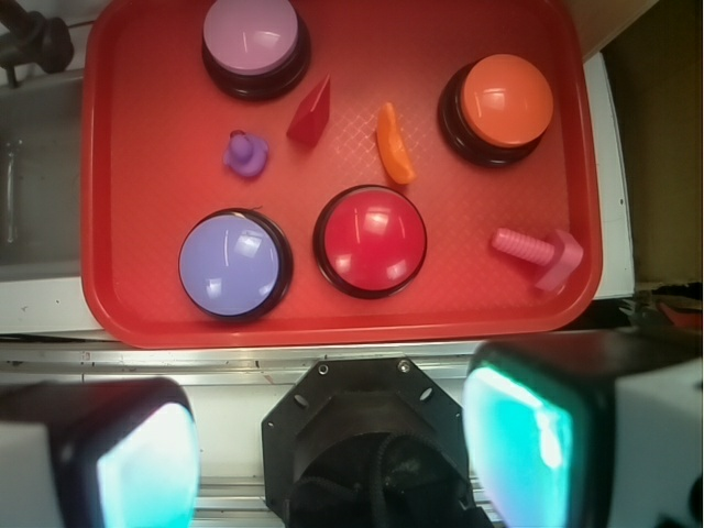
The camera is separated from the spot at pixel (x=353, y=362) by 27 cm.
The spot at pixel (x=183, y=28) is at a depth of 28 cm.
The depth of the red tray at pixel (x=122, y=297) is 28 cm.
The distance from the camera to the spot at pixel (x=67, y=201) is 28 cm.
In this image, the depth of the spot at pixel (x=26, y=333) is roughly 27 cm.
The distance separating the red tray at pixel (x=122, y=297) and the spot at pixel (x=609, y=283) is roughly 40 cm.
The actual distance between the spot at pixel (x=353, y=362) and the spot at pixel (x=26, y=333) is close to 26 cm.
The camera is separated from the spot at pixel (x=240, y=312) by 25 cm.
